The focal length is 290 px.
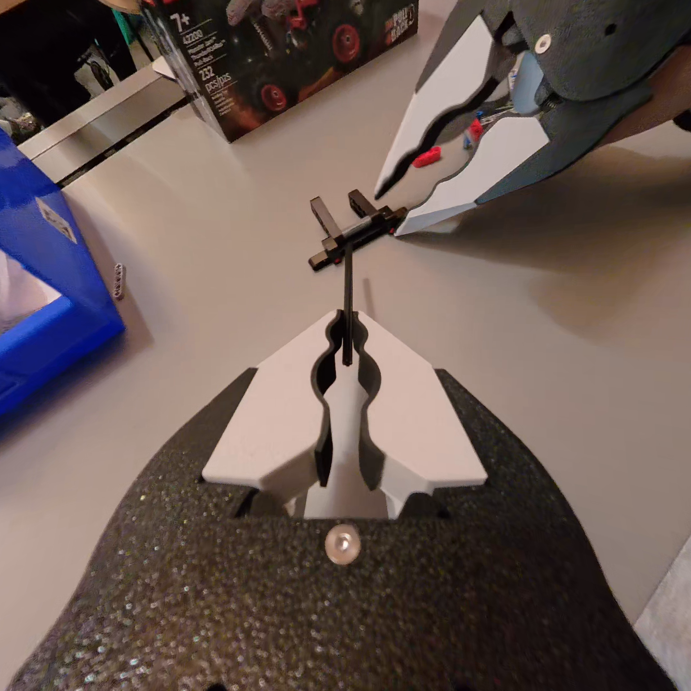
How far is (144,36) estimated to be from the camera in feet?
7.083

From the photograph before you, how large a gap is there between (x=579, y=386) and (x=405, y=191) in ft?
0.618

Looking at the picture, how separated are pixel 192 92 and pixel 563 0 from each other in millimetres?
336

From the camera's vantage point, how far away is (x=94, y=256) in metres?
0.279

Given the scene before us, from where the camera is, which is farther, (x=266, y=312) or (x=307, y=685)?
(x=266, y=312)

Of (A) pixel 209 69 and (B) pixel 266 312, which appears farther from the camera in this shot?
(A) pixel 209 69

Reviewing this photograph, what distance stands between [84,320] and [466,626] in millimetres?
250

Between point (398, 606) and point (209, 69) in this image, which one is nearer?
point (398, 606)

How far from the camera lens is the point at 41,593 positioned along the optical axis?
16.2cm

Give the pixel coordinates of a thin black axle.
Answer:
(347, 303)

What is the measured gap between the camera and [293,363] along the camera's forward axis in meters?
0.099

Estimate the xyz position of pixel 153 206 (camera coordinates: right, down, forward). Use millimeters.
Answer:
(-196, -142, 295)

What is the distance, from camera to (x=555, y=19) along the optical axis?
0.394ft

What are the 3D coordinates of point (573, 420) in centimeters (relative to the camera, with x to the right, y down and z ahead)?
(11.9, 3.9, 15.1)

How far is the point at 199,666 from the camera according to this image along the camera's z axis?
0.038 metres

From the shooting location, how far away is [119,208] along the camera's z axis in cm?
30.5

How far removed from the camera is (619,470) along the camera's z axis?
13.9cm

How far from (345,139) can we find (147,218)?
0.694 ft
